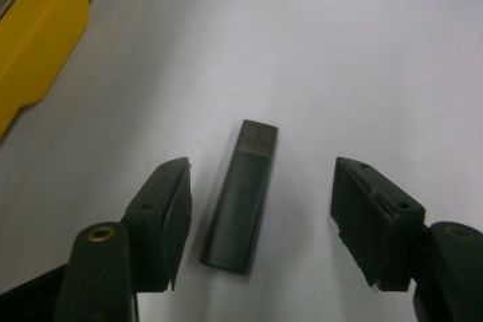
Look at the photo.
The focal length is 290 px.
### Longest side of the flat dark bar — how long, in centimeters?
6.0 cm.

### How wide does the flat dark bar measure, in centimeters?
1.7 cm.

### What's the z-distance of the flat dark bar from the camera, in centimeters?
11.3 cm.

